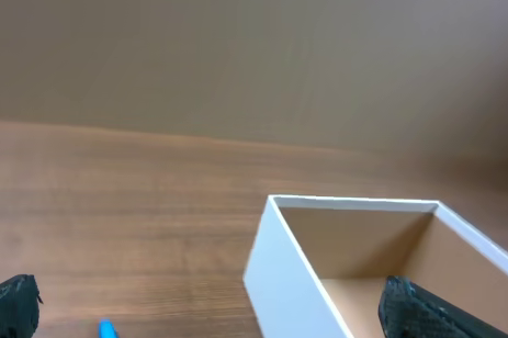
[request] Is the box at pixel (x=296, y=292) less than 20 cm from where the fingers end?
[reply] yes
